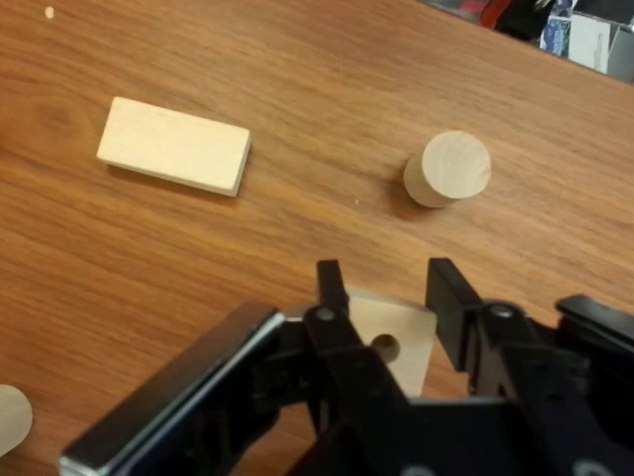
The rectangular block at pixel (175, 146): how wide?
3.0 cm.
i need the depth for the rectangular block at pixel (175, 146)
20.7 cm.
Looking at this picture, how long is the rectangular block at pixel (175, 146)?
6.1 cm.
